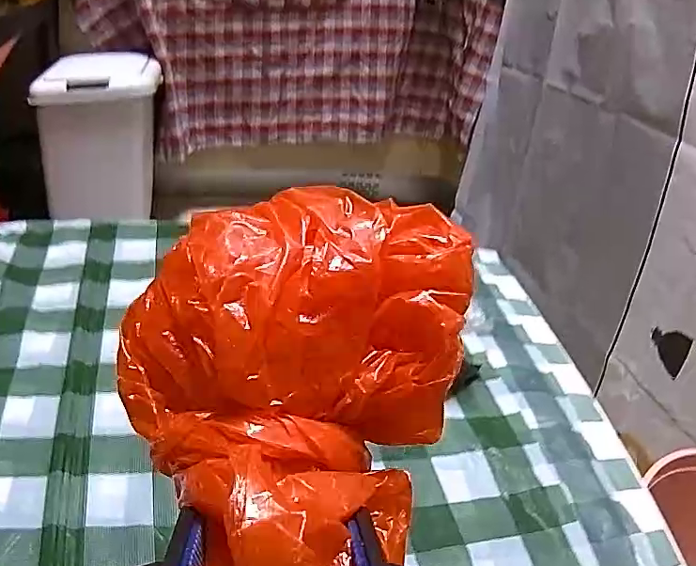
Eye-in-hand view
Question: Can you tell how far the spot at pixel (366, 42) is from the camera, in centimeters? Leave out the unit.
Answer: 105.0

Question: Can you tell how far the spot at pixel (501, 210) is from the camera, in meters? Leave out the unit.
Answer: 1.041

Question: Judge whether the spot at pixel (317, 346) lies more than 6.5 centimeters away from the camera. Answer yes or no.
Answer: Yes.

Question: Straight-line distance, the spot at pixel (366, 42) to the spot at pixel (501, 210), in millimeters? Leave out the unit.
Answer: 402

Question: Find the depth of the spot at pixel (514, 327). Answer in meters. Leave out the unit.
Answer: 0.437

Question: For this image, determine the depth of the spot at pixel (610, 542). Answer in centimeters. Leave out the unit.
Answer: 27.3

